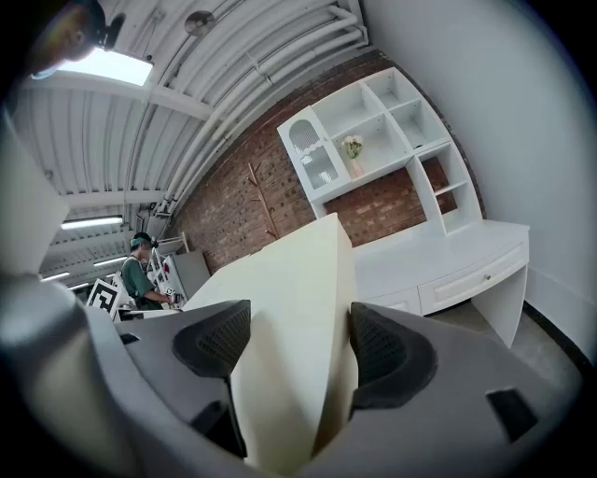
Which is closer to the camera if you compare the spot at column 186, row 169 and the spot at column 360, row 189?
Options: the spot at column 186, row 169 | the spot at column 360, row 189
the spot at column 360, row 189
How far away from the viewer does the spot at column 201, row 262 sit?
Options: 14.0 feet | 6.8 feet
6.8 feet
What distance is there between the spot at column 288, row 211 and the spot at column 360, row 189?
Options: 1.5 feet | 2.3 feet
2.3 feet
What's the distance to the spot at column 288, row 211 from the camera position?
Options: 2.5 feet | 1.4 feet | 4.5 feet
4.5 feet
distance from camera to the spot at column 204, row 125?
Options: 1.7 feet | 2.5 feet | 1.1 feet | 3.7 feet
3.7 feet
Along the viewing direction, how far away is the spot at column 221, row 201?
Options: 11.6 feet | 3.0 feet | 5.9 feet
5.9 feet
